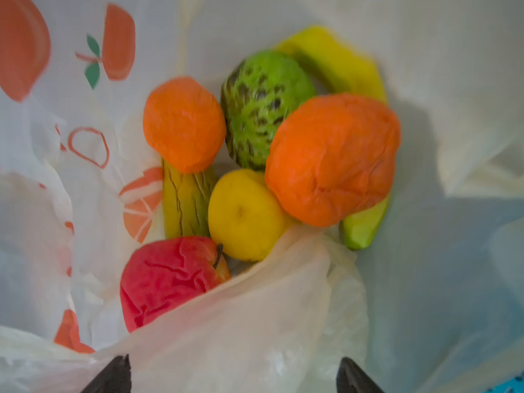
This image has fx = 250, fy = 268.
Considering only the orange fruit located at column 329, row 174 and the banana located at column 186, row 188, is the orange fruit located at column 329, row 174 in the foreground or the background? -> the foreground
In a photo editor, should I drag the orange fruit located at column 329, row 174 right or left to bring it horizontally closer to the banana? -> left
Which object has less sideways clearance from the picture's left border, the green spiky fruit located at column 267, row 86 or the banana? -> the banana
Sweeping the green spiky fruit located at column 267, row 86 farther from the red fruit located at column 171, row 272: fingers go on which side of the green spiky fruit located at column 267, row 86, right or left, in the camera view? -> left
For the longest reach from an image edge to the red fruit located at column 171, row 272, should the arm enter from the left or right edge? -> right
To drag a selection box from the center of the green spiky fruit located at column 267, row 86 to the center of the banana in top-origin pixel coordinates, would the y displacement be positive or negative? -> positive
